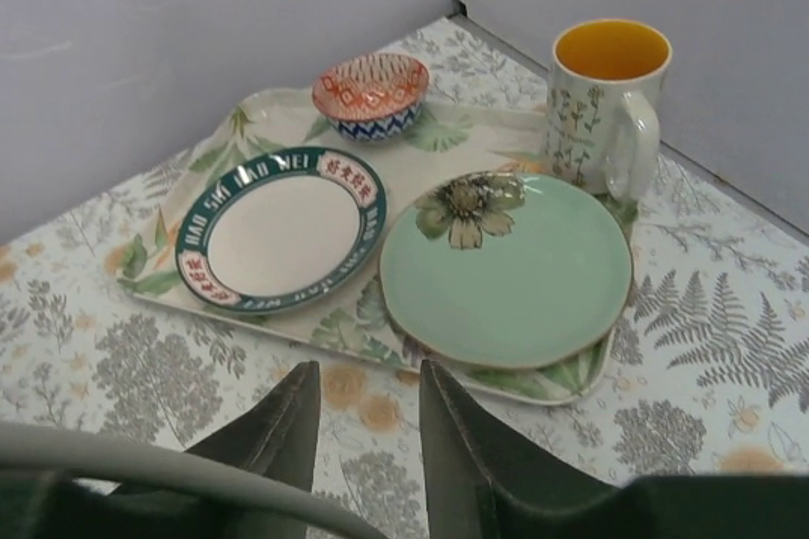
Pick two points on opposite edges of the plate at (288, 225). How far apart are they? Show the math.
Real span ≈ 19.8 cm
Endpoints: (183, 279), (379, 181)
Apparent span = √((379 - 183)² + (279 - 181)²) = 219 px
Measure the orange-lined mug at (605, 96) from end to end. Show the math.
Real span ≈ 13.7 cm
Endpoints: (593, 192), (616, 20)
Apparent span = √((616 - 593)² + (192 - 20)²) = 174 px
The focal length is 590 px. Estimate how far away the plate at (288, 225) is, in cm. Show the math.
Depth = focal length · real span / apparent span = 590 · 19.8 / 219 = 53.3 cm
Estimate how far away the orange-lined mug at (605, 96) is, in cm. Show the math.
Depth = focal length · real span / apparent span = 590 · 13.7 / 174 = 46.5 cm
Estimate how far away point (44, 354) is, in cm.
54.0
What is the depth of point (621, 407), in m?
0.416
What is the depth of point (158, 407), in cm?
48.5
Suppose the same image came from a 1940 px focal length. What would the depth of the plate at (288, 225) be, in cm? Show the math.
Depth = focal length · real span / apparent span = 1940 · 19.8 / 219 = 175.4 cm
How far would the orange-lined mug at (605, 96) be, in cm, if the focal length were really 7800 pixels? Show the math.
Depth = focal length · real span / apparent span = 7800 · 13.7 / 174 = 614.1 cm
